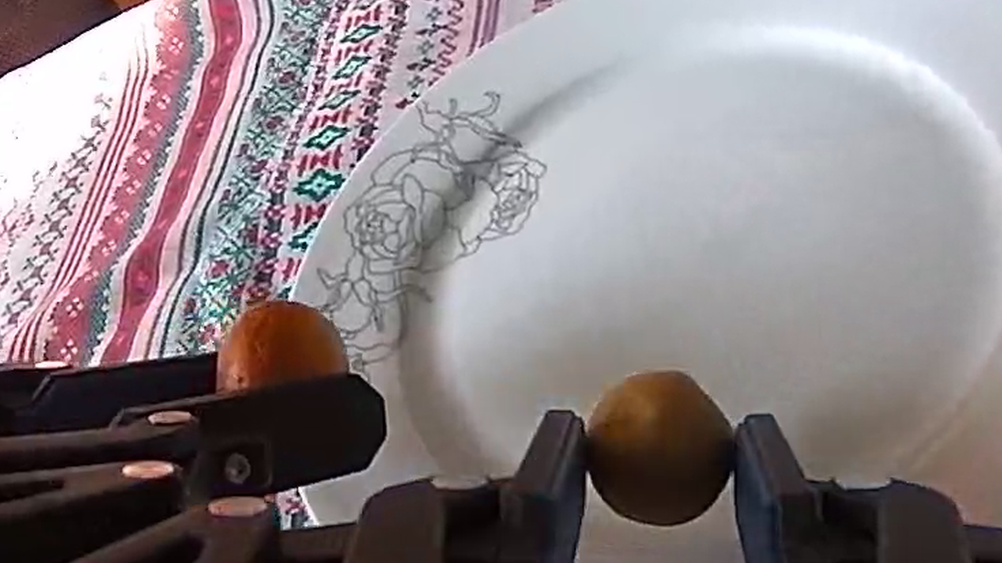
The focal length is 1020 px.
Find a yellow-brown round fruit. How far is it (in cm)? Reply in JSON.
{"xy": [655, 435], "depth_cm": 13.4}
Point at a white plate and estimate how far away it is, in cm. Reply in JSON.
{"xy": [852, 189], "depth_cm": 22.6}
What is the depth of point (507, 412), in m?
0.217
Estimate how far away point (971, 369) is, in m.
0.182
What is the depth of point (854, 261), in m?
0.213
